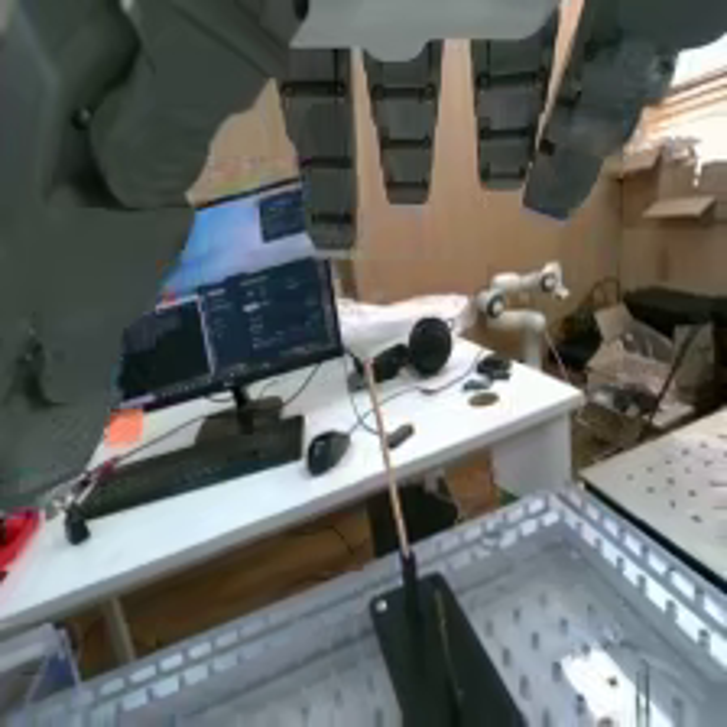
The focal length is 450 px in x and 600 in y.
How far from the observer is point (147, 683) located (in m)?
0.379

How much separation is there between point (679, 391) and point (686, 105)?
1.500 m

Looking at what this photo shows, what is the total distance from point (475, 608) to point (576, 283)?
3.059 metres

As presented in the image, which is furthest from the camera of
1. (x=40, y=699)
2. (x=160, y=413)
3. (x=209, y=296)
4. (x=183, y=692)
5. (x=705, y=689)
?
(x=160, y=413)

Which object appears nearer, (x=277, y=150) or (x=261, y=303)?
(x=261, y=303)

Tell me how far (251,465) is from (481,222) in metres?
2.315

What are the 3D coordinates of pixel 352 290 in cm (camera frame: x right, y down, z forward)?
(-9.5, -32.0, 264.1)

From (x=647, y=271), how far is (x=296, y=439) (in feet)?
9.651

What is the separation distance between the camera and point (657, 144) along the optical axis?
2791 millimetres

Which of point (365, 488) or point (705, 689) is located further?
point (365, 488)

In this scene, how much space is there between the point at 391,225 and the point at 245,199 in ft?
5.594

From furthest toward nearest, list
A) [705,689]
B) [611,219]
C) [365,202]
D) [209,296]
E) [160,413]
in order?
[611,219] > [365,202] > [160,413] > [209,296] > [705,689]

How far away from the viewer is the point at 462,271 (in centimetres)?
279.7

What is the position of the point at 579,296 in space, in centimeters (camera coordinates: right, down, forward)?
(146.6, -34.1, 307.8)

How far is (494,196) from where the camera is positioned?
280.5 cm

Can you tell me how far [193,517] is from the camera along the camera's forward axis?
2.449ft

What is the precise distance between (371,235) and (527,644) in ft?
7.838

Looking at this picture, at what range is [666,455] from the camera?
0.485 metres

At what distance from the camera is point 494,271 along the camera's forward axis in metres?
2.862

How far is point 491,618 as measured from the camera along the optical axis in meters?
0.358

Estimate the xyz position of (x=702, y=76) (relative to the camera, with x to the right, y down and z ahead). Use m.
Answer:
(1.958, -1.262, 2.587)

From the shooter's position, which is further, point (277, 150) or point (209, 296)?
point (277, 150)

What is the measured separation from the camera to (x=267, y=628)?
0.403 metres
